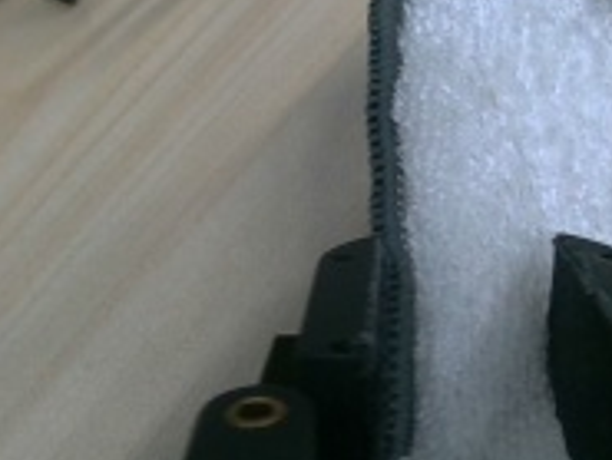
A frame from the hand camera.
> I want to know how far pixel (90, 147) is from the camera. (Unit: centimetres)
About 16.6 cm
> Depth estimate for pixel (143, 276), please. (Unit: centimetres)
About 15.2 cm
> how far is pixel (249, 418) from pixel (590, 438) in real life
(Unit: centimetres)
About 4.1 cm
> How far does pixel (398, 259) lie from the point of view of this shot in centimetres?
About 9.9 cm
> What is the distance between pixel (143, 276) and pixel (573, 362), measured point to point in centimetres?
About 9.3 cm
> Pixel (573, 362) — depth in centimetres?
About 8.7 cm
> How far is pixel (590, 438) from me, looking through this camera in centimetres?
About 8.1 cm
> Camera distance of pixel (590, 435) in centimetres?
About 8.1 cm
